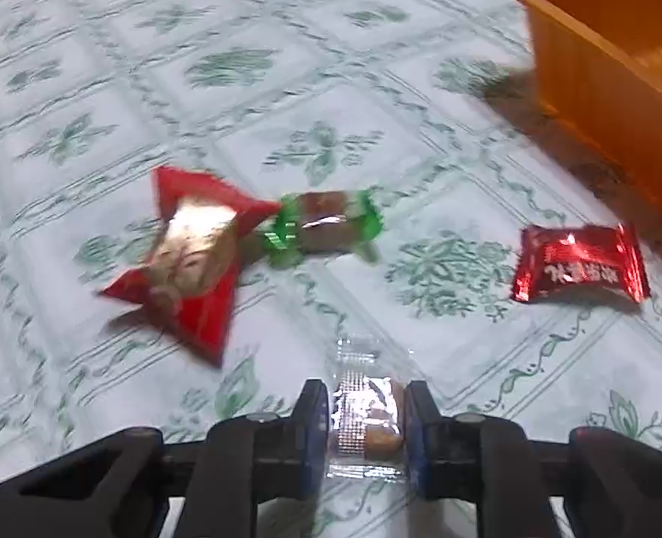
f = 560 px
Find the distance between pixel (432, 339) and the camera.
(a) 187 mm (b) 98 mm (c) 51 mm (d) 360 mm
a
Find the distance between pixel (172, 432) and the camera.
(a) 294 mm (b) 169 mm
b
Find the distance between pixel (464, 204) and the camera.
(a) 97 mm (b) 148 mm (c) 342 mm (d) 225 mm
d
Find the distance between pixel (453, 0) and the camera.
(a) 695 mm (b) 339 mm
b
